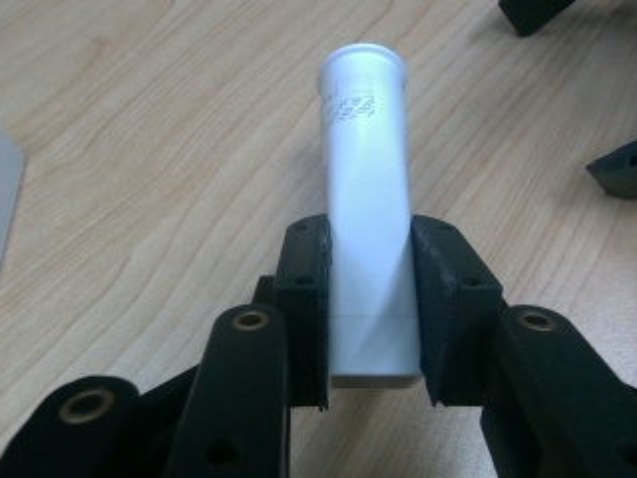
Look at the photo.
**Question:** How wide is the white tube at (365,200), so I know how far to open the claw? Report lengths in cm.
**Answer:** 1.8 cm

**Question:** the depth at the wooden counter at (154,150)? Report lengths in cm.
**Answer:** 15.9 cm

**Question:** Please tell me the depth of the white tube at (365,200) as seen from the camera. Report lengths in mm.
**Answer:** 92 mm

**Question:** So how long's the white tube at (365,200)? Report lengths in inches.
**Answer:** 2.9 in

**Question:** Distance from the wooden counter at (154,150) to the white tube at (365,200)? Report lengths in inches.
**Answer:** 4.0 in

